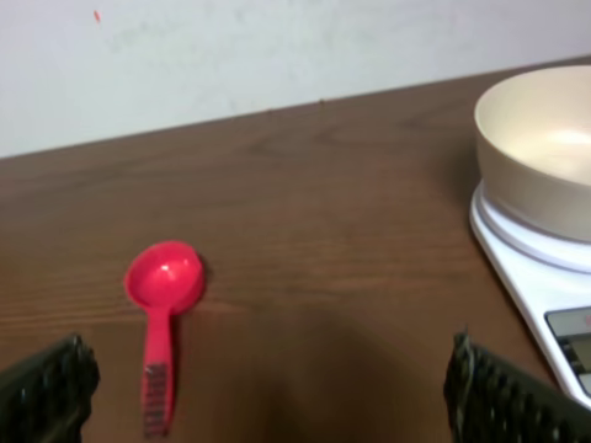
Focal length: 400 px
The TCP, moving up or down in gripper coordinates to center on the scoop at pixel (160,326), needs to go 0.136 metres down.
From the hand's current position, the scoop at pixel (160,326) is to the left.
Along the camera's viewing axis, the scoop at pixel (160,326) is 0.309 metres out.
